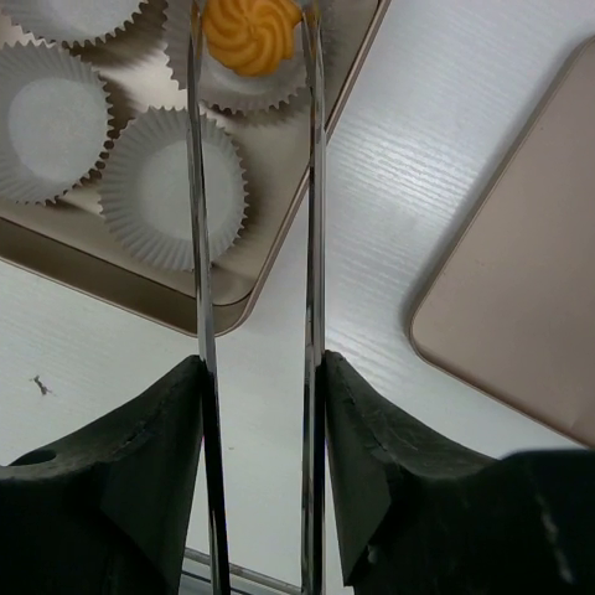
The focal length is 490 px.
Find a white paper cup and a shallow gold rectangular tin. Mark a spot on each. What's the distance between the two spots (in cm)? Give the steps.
White paper cup: pixel (29, 105), depth ≈ 23.3 cm
Shallow gold rectangular tin: pixel (62, 242), depth ≈ 25.4 cm
Difference in the image plane ≈ 6.3 cm
Depth difference = 25.4 − 23.3 = 2.1 cm
Distance = √(difference in the image plane² + depth difference²) = √(6.3² + 2.1²) = 6.6 cm
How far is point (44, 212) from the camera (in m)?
0.250
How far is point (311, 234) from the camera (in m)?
0.254
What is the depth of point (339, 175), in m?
0.248
